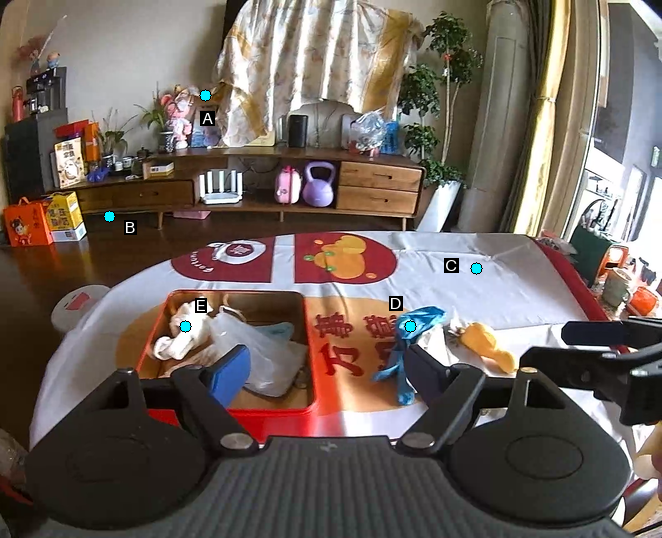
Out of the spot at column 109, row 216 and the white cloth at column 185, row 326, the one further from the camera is the spot at column 109, row 216.
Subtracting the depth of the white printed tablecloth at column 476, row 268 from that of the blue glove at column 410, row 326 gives -27 centimeters.
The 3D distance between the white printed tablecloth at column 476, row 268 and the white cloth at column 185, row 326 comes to 60 centimeters.
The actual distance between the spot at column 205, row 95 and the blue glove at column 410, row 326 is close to 190 centimeters.
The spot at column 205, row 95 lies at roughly 158 centimeters from the camera.
